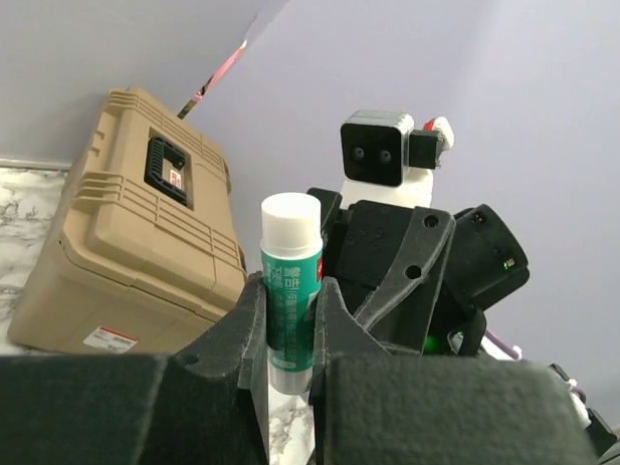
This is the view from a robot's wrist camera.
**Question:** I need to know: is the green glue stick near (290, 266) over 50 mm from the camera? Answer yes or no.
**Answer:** Yes

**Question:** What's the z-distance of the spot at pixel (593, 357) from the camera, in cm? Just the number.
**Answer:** 68.4

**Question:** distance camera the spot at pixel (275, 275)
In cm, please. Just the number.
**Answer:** 12.2

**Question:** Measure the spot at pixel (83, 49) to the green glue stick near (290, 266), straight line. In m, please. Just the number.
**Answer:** 0.668

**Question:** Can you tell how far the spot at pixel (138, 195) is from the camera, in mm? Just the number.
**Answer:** 477

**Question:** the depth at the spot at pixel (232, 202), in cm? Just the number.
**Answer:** 89.1

